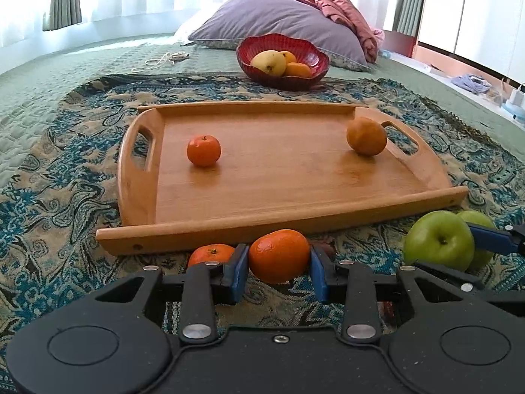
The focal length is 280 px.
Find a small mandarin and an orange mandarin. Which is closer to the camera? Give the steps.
Small mandarin: pixel (203, 149), depth: about 26.8 cm
Orange mandarin: pixel (279, 254), depth: about 13.5 cm
Depths: 13.5 < 26.8
Closer to the camera: orange mandarin
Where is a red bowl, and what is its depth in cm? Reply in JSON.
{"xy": [312, 58], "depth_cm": 63.7}
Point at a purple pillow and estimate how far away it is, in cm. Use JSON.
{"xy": [275, 19], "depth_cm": 90.3}
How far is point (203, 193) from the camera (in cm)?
25.0
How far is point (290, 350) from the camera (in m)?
0.055
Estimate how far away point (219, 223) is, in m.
0.197
